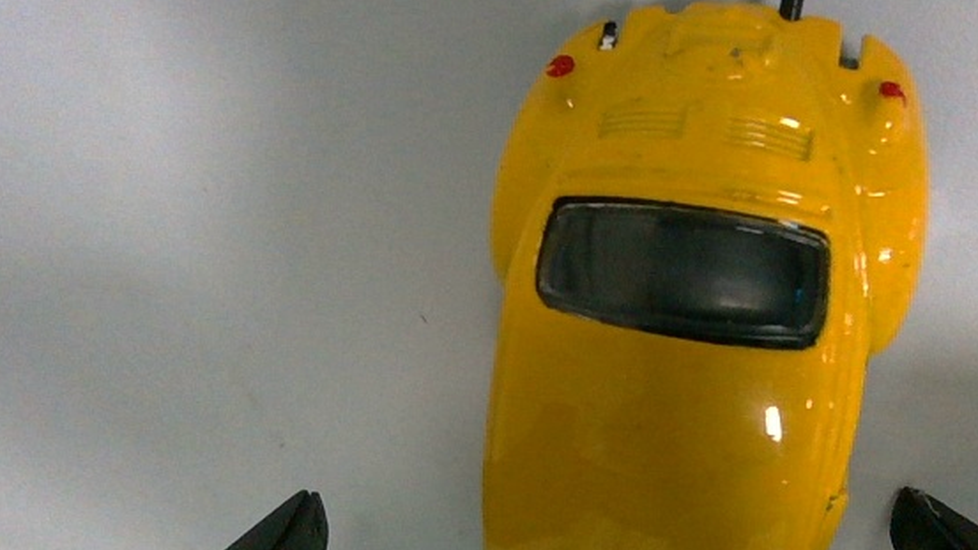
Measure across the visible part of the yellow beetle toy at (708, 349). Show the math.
Real span ≈ 3.6 cm
Endpoints: (505, 301), (861, 385)
Span in the image = sqrt((861 - 505)^2 + (385 - 301)^2) = 366 px
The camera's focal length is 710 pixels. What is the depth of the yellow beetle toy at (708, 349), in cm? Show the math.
Depth = focal length * real span / span in the image = 710 * 3.6 / 366 = 7.0 cm
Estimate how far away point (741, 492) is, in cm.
6.8
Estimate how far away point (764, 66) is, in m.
0.066
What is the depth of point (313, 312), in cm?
11.9
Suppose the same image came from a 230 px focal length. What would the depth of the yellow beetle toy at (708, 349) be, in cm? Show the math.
Depth = focal length * real span / span in the image = 230 * 3.6 / 366 = 2.3 cm
